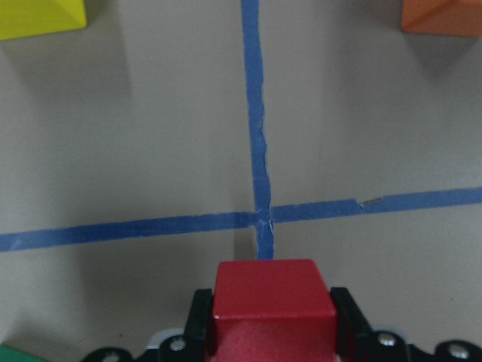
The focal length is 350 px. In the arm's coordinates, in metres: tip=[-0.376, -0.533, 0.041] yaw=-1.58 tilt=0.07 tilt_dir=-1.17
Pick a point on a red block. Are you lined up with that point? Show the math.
Red block: pixel (275, 312)
Going straight down, the gripper lands at: (270, 307)
Offset right in the picture ≈ -0.001 m
Offset up in the picture ≈ 0.010 m
Picture right, in the arm's axes = (cos(yaw), sin(yaw)) = (cos(-1.58), sin(-1.58)) = (-0.009, -1.000)
Picture up, in the arm's axes = (-sin(yaw), cos(yaw)) = (1.000, -0.009)
Move = offset right × picture right + offset up × picture up = -0.001 × (-0.009, -1.000) + 0.010 × (1.000, -0.009) = (0.010, 0.001) m
Goal = tip + move = (-0.376, -0.533) + (0.010, 0.001) = (-0.366, -0.532) m
Length of the move = √(0.010² + 0.001²) = 0.010 m
Lined up (within 0.02 m)? 0.010 < 0.02, so yes
